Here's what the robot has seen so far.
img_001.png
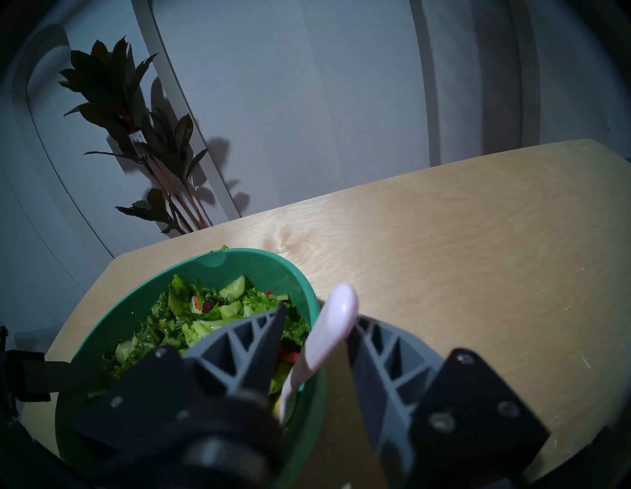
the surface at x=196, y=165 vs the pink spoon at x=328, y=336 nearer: the pink spoon at x=328, y=336
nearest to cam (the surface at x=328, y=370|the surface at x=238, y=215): the surface at x=328, y=370
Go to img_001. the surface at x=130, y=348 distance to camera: 21.0 cm
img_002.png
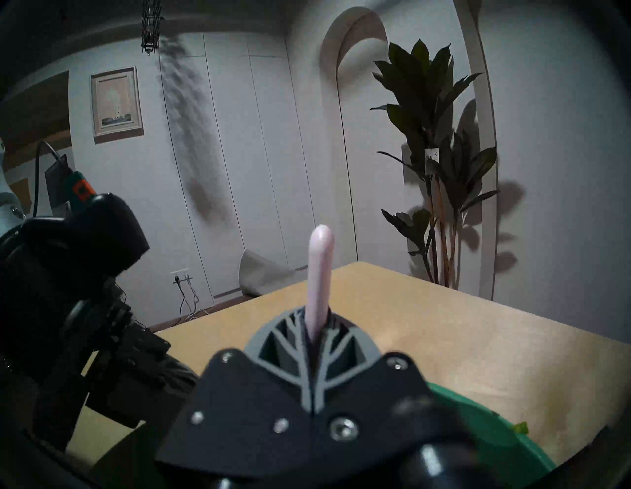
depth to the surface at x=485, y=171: 101.3 cm
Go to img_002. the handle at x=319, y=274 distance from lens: 9.3 cm
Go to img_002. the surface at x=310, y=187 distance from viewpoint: 248.1 cm
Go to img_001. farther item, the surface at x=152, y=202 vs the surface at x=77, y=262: the surface at x=77, y=262
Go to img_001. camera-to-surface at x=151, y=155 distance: 115.3 cm
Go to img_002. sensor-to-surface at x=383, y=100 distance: 167.0 cm
